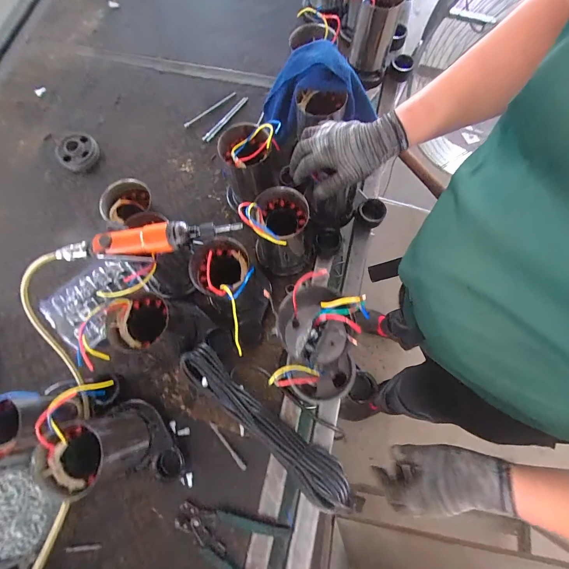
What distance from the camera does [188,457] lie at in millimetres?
545

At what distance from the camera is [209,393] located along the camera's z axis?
0.534m

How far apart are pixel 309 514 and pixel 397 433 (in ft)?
2.925

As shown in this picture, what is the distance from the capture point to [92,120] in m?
0.788

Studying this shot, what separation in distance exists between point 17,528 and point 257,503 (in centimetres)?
39.6

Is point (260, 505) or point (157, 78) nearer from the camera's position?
point (260, 505)

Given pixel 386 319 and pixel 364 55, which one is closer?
pixel 364 55

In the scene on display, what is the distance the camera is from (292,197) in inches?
20.35

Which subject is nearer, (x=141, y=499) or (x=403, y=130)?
(x=403, y=130)

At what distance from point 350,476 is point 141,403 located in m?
1.000

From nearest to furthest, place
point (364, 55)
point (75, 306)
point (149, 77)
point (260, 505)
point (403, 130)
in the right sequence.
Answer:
point (403, 130), point (260, 505), point (75, 306), point (364, 55), point (149, 77)

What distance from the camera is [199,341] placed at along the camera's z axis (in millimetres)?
560

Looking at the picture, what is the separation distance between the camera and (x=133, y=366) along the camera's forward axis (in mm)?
589

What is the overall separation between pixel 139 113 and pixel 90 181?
210mm

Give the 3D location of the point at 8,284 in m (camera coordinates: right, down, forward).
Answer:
(-0.598, 0.000, 0.675)

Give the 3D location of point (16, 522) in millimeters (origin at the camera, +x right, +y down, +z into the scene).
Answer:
(-444, 393, 514)

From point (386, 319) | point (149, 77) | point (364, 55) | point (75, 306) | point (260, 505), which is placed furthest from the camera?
point (386, 319)

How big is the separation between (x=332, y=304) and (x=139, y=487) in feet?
1.586

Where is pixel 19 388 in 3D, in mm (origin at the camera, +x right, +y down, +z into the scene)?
(-516, 202, 604)

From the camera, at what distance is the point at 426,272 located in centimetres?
35.8

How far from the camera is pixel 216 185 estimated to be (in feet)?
2.315

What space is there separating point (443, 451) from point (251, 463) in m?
0.318

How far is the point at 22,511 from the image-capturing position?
1.700 ft
